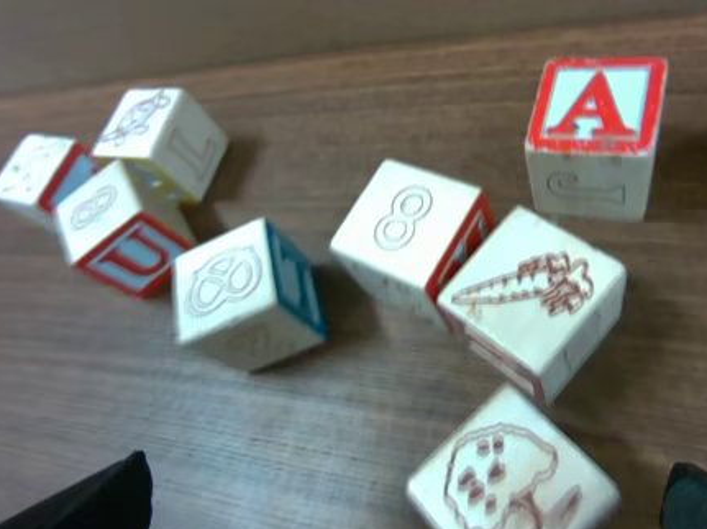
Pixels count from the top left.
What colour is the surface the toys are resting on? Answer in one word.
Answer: Brown
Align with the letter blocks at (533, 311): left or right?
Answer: right
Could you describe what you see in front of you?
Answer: Several wooden toy blocks with letters, numbers and pictures on their faces are scattered on a brown wood-grain surface, with dark gripper tips at the bottom corners.
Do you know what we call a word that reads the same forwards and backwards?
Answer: A palindrome
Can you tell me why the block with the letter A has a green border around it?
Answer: The border around the letter A is red, not green.
